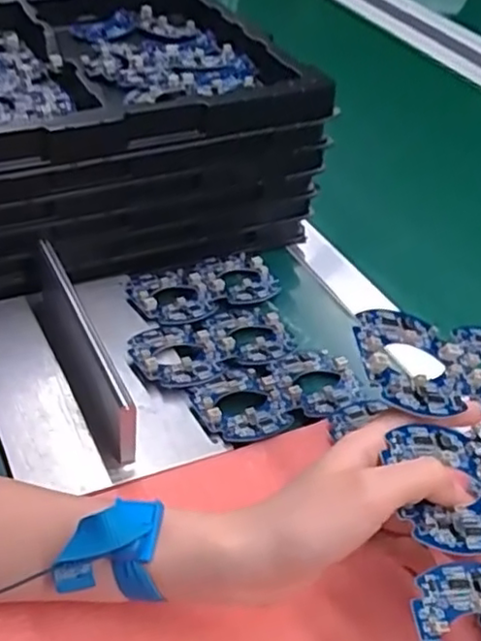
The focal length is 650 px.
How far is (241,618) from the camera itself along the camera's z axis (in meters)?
0.323

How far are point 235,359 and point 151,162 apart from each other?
158 mm

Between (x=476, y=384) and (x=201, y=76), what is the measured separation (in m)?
0.366

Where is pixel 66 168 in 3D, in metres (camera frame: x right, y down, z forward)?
(-0.123, -0.102, 0.478)

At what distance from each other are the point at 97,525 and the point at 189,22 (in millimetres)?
544

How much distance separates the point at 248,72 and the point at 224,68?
0.021m

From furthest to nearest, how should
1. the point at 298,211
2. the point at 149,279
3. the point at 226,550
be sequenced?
the point at 298,211 → the point at 149,279 → the point at 226,550

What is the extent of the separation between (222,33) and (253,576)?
530 millimetres

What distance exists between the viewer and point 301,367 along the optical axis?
48.9cm

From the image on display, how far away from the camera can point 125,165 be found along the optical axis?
50.2 cm

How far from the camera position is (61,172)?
477mm

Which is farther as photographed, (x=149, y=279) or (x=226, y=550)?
(x=149, y=279)

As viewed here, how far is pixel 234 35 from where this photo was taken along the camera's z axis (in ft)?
2.128

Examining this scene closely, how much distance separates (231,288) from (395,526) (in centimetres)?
27.1

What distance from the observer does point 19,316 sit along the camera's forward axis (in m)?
0.499

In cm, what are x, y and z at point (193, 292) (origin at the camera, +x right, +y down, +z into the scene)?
(-3.9, -1.9, 53.7)

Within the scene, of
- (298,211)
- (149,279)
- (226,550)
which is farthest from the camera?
(298,211)

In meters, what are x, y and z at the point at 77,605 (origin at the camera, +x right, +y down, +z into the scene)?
(-0.085, 0.149, 0.313)

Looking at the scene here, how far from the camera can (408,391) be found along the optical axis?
1.097 ft

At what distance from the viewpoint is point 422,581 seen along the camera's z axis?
0.919 ft

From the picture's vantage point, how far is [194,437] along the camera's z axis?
16.64 inches

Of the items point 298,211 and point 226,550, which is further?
point 298,211

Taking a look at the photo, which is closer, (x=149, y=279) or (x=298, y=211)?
(x=149, y=279)
